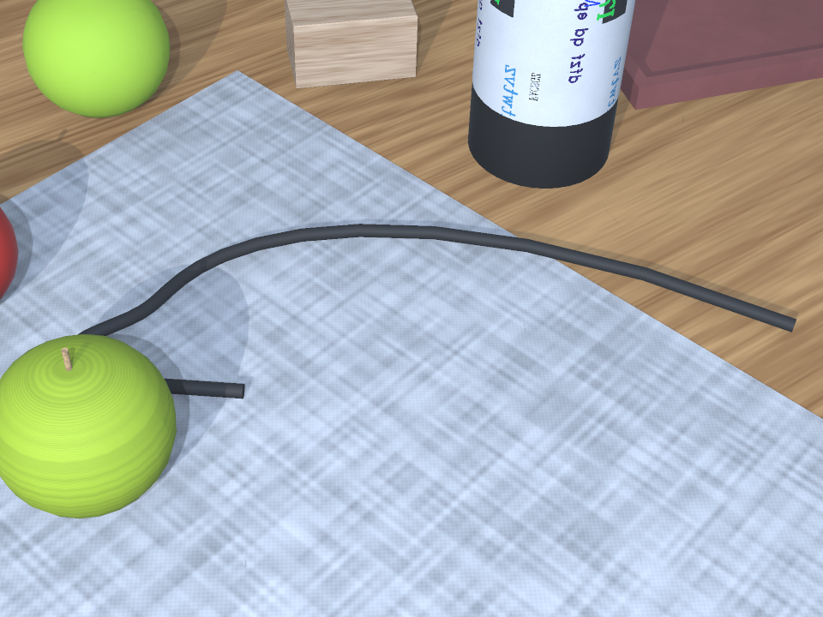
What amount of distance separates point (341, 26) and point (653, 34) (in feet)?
0.633

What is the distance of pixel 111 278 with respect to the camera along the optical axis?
616mm

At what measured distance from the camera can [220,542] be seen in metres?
0.513

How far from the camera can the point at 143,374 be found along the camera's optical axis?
0.498 meters

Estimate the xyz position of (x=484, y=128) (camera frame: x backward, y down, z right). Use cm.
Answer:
(-66.5, -9.2, 3.7)

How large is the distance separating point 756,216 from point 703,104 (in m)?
0.095

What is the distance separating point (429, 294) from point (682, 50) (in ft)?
0.827

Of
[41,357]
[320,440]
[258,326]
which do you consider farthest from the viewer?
[258,326]

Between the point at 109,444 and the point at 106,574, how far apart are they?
0.058m

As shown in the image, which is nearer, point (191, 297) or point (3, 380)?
point (3, 380)

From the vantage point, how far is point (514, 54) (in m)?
0.620

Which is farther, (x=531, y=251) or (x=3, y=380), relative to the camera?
(x=531, y=251)

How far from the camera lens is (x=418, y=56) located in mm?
752

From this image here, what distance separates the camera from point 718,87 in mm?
729

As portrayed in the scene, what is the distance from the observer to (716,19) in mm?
782

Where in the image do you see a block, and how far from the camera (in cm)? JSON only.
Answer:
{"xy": [351, 40], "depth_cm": 71.1}

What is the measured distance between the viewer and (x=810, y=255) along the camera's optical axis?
2.103 ft

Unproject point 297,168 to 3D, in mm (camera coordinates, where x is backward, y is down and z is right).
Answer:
(-677, -73, -60)
